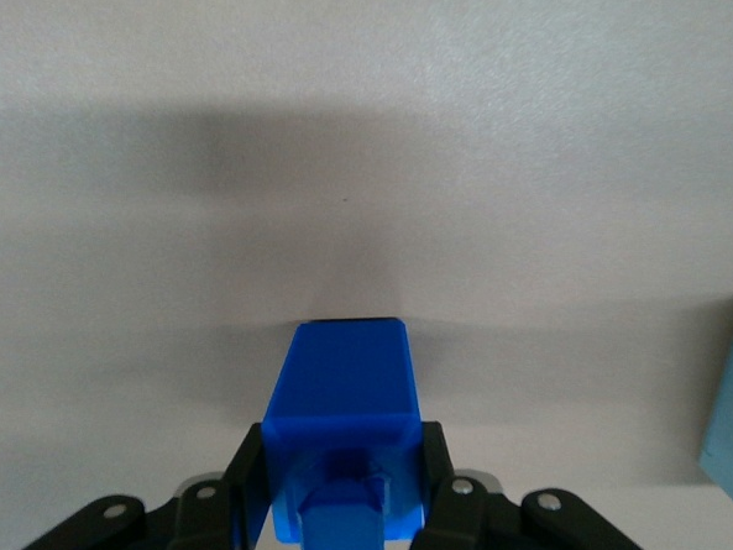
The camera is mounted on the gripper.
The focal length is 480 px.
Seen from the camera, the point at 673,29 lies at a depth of 16.8 centimetres.
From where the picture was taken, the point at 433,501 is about 10.7 centimetres away.
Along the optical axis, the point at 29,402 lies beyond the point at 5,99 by 4.1 centimetres.
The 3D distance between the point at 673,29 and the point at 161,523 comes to 22.2 centimetres.
